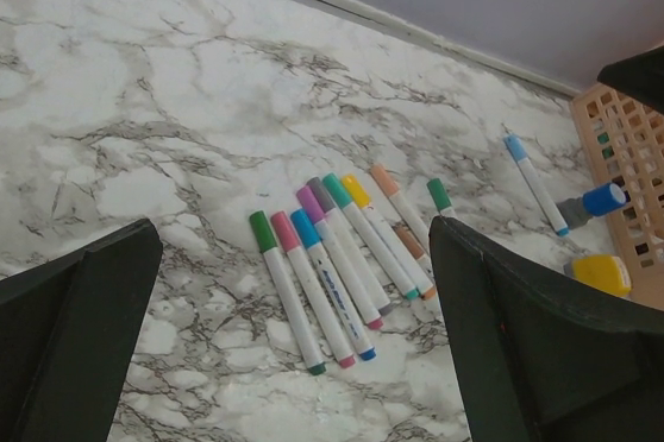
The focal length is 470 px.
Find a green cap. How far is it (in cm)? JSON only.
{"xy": [262, 232], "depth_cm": 34.3}
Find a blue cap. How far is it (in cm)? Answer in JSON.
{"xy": [307, 234], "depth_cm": 35.9}
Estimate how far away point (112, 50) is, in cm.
36.8
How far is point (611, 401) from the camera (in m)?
0.062
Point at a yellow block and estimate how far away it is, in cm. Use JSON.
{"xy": [601, 271], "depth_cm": 44.2}
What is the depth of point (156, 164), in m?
0.342
